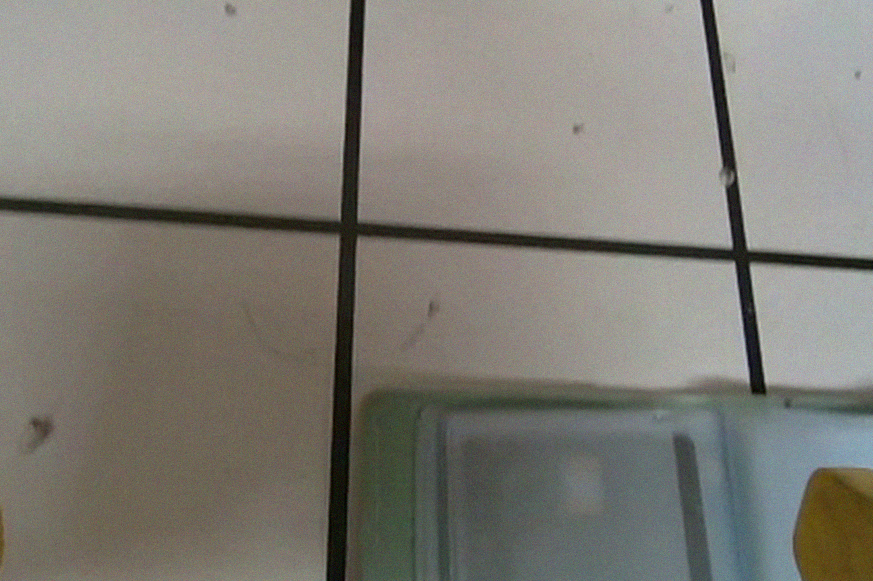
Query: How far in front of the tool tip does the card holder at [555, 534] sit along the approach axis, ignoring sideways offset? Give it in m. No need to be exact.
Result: about 0.05 m
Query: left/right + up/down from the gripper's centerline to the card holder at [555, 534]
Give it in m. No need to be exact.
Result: right: 0.03 m; down: 0.06 m
